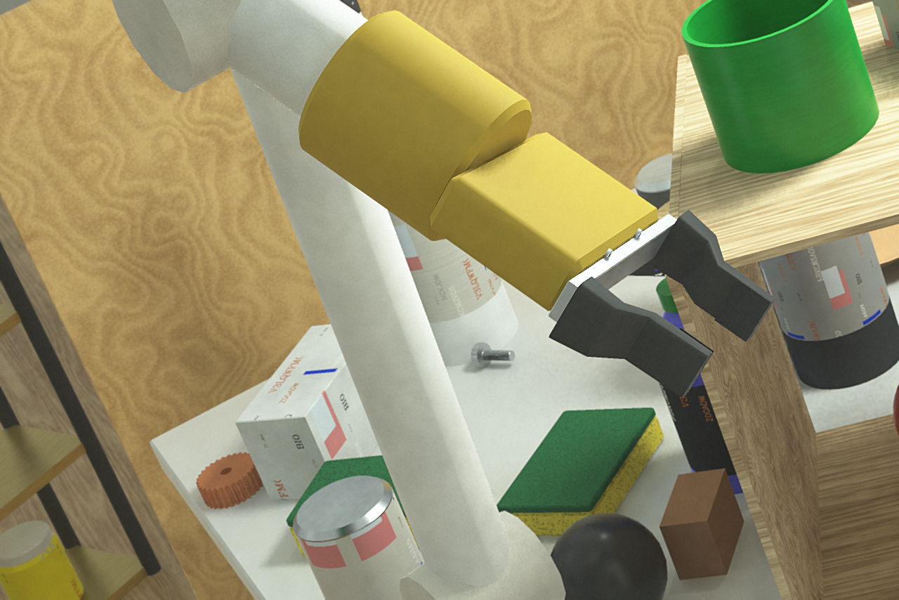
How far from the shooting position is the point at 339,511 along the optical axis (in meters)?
1.518

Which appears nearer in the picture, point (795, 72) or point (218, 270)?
point (795, 72)

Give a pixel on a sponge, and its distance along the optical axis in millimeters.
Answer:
(582, 467), 1655 millimeters

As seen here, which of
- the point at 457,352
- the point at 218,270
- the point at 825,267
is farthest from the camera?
the point at 218,270

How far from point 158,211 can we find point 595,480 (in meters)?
0.597

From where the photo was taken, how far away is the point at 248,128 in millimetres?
2091

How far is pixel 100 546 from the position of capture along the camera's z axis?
3.256m

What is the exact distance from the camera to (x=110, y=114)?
2.043m

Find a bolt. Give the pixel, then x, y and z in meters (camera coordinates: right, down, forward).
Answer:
[487,355], at (0.029, 0.042, 1.875)

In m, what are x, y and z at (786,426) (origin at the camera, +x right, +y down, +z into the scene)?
(0.205, 0.077, 1.503)

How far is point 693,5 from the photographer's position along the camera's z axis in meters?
2.208

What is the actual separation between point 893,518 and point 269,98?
1.709 ft

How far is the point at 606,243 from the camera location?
3.235 feet

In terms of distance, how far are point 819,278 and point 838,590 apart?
252mm

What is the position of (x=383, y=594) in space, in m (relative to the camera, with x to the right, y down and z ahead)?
(-0.041, 0.181, 1.519)

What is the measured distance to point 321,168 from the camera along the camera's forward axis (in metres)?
1.237

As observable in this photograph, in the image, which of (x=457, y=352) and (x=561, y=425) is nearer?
(x=561, y=425)

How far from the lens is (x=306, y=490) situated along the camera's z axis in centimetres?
174.5

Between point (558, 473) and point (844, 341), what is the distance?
211mm
